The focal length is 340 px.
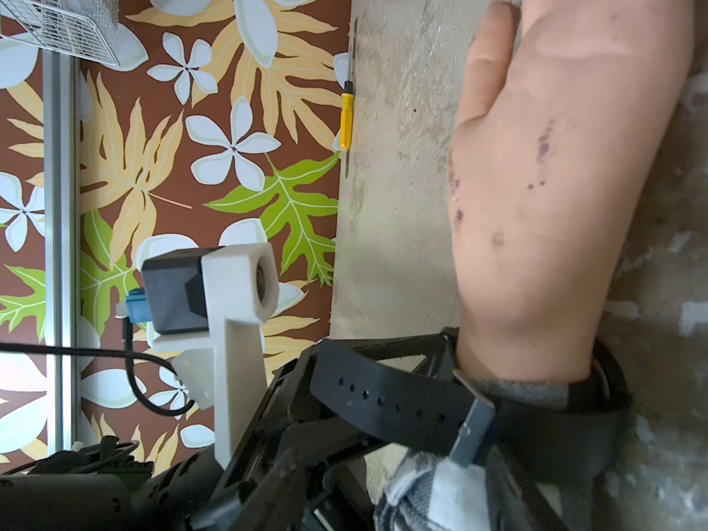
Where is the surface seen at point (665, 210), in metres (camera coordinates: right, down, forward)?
(0.092, -0.015, 0.091)

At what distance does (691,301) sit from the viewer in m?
0.083

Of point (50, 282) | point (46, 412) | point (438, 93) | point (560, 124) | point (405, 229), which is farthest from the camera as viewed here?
point (46, 412)

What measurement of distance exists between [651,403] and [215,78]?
0.685 m

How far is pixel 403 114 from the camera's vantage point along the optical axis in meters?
0.310

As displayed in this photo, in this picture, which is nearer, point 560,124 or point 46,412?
point 560,124

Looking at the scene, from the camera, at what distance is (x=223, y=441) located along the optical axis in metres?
0.154

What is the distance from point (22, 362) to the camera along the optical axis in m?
0.596

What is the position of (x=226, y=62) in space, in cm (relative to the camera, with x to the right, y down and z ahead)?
(-20.9, -31.7, 60.5)

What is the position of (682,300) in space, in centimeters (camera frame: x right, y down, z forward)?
(9.2, 0.9, 8.5)

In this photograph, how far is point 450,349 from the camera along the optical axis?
11.7 centimetres

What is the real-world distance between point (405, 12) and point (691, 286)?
1.078 ft

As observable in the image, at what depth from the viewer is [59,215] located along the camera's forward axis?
55.9 cm

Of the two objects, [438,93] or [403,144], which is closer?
[438,93]

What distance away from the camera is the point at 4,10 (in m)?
0.521

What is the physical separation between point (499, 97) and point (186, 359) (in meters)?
0.161

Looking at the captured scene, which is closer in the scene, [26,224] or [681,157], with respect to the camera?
[681,157]

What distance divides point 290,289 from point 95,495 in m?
0.520

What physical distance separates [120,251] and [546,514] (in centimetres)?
68.4

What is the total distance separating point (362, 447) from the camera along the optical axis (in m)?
0.133

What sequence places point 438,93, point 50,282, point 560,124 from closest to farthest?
point 560,124 < point 438,93 < point 50,282

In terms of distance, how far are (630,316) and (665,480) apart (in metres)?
0.044

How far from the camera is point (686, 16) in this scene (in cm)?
7.3
